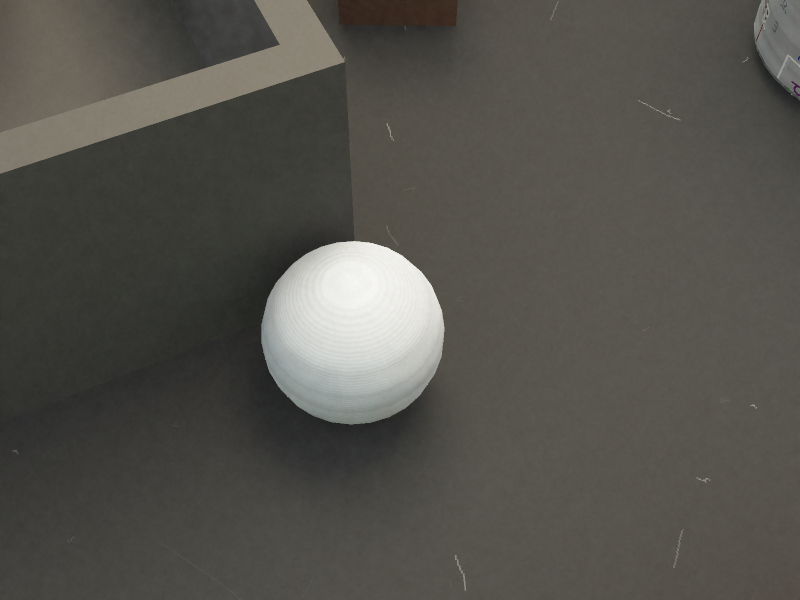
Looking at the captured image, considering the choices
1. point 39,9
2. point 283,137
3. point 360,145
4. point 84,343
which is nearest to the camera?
point 283,137

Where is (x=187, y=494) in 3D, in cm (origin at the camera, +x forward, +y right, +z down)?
(21.3, -4.7, 4.3)

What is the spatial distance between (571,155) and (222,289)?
0.348 ft

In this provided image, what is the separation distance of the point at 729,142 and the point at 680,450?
9.7 centimetres

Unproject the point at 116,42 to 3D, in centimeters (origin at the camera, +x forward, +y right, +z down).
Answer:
(28.5, -8.3, -7.6)

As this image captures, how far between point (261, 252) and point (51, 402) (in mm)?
61

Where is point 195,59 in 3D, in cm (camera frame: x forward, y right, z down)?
(28.1, -5.9, -7.0)

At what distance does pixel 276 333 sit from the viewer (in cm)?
19.9

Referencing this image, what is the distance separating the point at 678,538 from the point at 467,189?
4.11 inches

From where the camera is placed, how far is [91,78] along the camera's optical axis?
27.7cm

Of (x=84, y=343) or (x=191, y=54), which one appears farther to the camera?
(x=191, y=54)

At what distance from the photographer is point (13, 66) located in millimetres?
279

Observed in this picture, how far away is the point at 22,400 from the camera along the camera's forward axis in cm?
21.9

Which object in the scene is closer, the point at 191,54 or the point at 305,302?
the point at 305,302

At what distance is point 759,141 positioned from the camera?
0.27 metres

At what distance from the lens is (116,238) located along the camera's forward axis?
190 millimetres

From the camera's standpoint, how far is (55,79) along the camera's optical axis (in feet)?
0.91

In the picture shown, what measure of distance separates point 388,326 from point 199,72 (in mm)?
60

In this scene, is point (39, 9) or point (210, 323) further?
point (39, 9)

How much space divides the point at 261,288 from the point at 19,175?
0.230 ft

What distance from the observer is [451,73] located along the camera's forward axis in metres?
0.28

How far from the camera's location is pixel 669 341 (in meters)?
0.23

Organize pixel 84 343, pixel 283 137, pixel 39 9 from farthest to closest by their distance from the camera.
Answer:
pixel 39 9 > pixel 84 343 > pixel 283 137
